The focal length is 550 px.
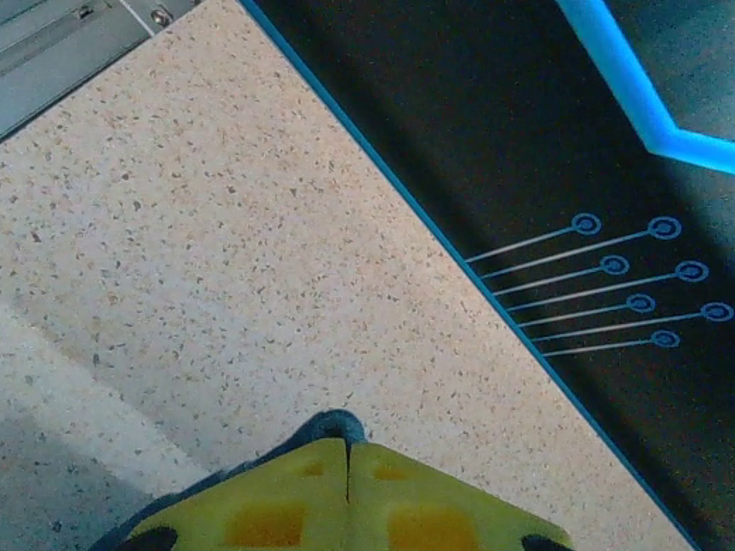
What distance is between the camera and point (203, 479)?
0.25 meters

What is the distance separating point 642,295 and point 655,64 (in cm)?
16.0

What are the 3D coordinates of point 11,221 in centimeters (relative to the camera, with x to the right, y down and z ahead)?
(-14.7, -2.2, 21.9)

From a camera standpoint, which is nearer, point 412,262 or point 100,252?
point 100,252

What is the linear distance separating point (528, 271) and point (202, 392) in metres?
0.25

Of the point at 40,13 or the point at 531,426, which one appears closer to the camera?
the point at 40,13

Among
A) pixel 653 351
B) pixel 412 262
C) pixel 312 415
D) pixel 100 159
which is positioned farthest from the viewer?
pixel 653 351

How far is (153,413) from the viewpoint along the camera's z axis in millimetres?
241

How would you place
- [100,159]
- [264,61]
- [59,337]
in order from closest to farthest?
[59,337] → [100,159] → [264,61]

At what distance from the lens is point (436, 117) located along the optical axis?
0.34m

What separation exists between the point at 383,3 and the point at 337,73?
0.06 metres

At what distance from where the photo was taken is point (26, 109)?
0.23 metres

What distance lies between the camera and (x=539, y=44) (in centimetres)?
28.3

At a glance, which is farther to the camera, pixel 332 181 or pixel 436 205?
pixel 436 205

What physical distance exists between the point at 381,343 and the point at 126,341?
151 millimetres

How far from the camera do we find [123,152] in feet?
0.84

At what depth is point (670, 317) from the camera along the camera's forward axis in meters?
0.37

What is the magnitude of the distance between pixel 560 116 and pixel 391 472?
274 mm

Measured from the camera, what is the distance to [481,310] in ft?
1.32

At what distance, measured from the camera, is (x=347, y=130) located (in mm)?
357

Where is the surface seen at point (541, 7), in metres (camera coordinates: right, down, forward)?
(0.085, -0.131, 0.270)

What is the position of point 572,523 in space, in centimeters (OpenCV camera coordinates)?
(15.4, 18.8, 42.1)

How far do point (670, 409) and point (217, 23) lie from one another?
42.8cm
